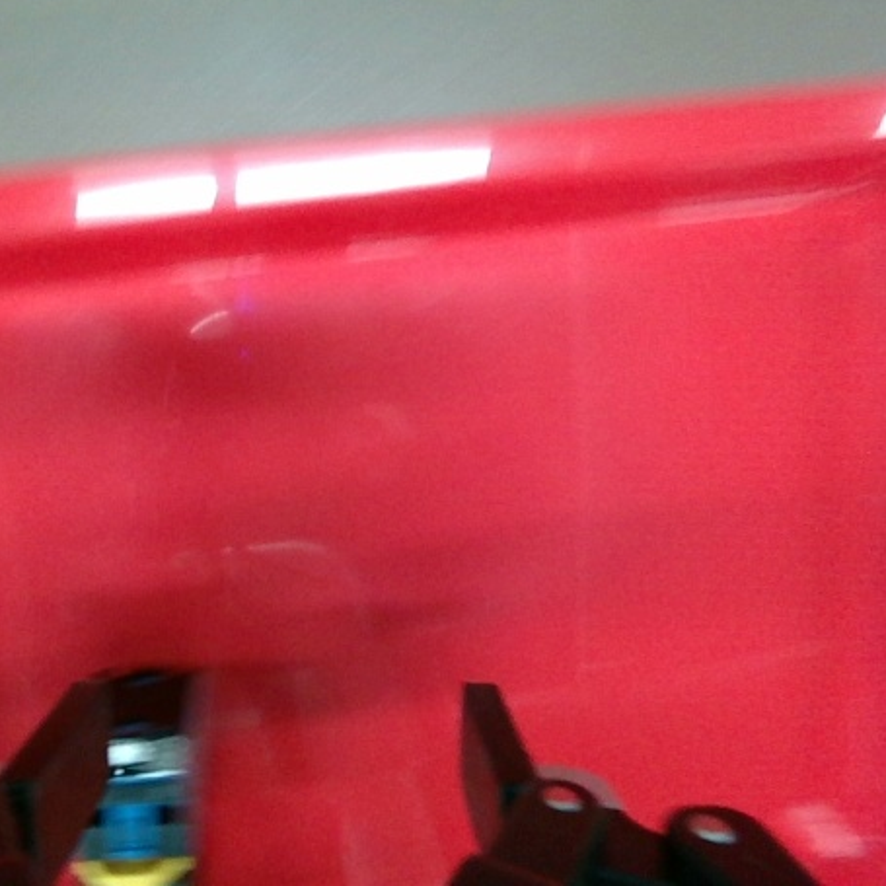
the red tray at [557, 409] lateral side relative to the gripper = right
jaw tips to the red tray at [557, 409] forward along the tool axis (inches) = 2.0
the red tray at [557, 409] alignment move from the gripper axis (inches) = right by 2.9 and up by 2.5
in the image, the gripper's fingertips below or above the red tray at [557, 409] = below
